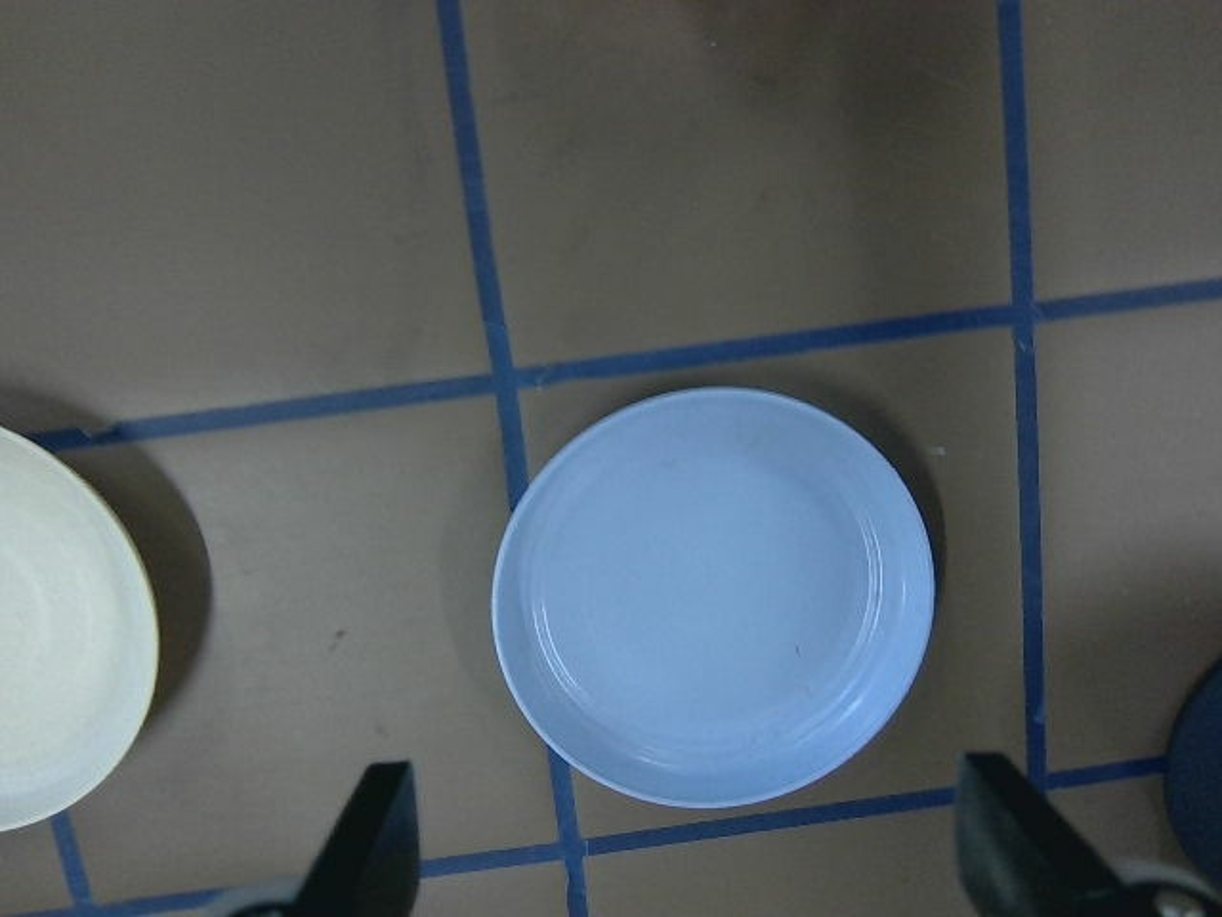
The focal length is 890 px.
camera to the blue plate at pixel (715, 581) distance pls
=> Depth: 422 millimetres.
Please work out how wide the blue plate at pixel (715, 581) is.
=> It measures about 203 millimetres.
